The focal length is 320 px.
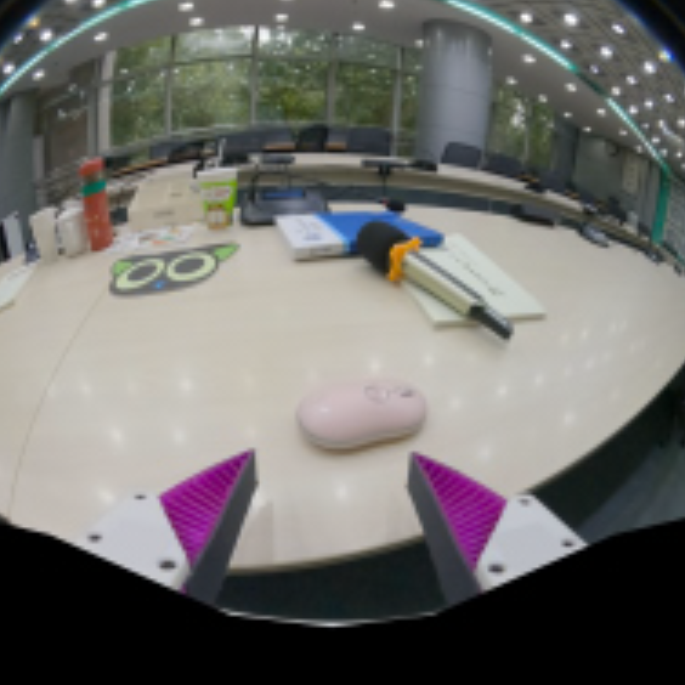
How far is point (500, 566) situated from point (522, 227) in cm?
112.0

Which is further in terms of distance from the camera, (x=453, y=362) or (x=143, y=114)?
(x=143, y=114)

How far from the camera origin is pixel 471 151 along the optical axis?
2.917m

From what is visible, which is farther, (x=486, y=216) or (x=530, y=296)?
(x=486, y=216)

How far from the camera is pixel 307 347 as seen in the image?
1.092 ft

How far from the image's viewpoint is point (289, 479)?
0.213 meters

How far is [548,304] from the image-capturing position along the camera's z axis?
18.33 inches

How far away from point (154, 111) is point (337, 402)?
5.519 meters

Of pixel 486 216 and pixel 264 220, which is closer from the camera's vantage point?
pixel 264 220

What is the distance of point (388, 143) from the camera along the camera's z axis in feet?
8.897

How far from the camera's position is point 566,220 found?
225.7cm

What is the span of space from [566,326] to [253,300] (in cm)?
47.5

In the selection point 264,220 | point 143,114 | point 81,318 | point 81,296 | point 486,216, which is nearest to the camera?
point 81,318

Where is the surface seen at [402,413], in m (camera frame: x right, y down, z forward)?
(0.047, 0.055, 0.242)

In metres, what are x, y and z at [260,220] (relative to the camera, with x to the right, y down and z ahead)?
(-0.175, -0.263, 0.637)

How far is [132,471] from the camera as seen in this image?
0.637ft

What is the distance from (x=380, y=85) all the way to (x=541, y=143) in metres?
3.915

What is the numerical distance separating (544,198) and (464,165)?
1.348m

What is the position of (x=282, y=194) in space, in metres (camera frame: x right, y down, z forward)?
(-0.140, -0.349, 0.688)

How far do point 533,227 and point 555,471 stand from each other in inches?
40.80

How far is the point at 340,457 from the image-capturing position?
0.232m

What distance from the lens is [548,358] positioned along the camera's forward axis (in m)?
0.346

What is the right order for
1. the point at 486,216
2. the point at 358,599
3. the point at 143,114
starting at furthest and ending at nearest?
the point at 143,114, the point at 486,216, the point at 358,599
